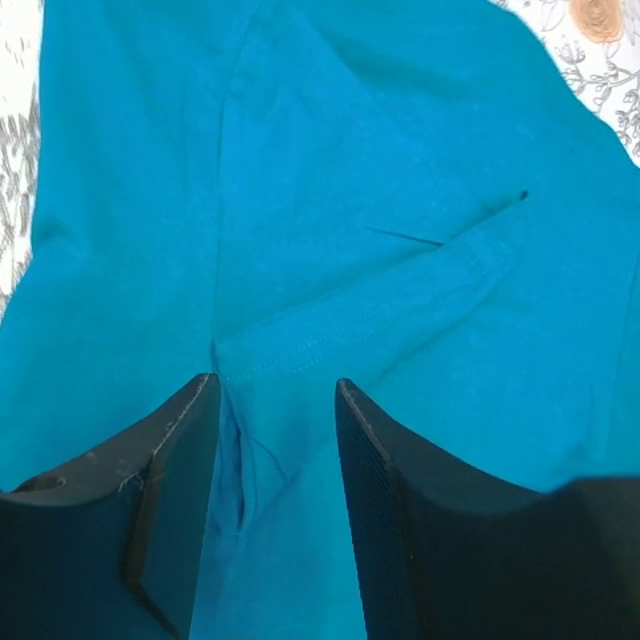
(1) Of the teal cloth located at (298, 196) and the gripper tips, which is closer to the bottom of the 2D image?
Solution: the gripper tips
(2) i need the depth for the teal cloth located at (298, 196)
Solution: approx. 0.215 m
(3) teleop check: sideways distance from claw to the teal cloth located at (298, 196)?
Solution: right 0.009 m
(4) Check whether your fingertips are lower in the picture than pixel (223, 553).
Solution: no
